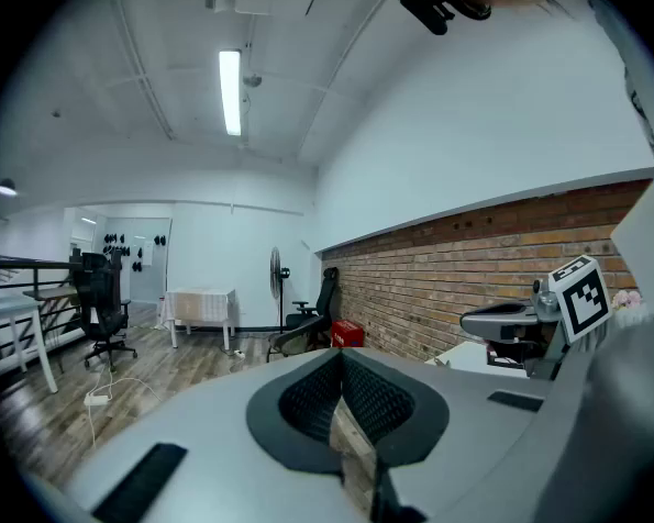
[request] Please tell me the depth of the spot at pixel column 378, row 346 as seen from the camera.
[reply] Close to 1.305 m.
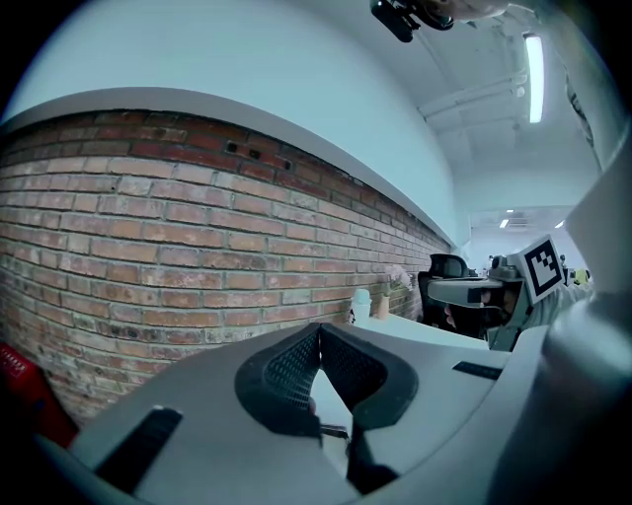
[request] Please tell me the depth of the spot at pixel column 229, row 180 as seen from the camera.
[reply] Close to 0.379 m.
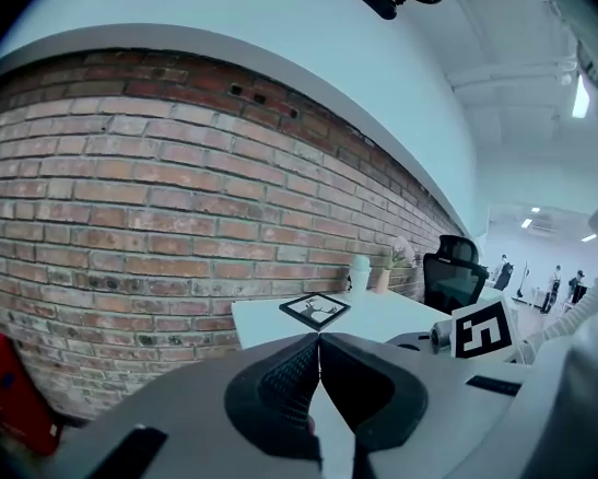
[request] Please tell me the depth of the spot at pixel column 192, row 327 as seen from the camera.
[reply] Close to 0.414 m.
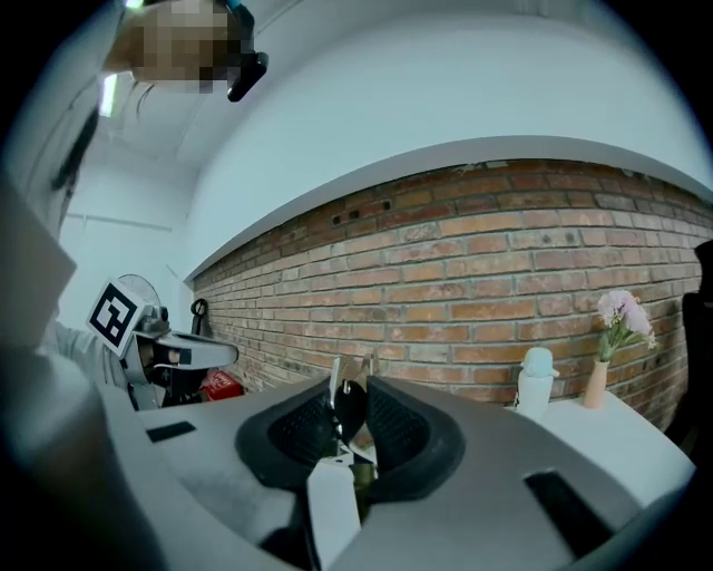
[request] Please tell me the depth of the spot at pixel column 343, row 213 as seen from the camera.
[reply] Close to 0.577 m.
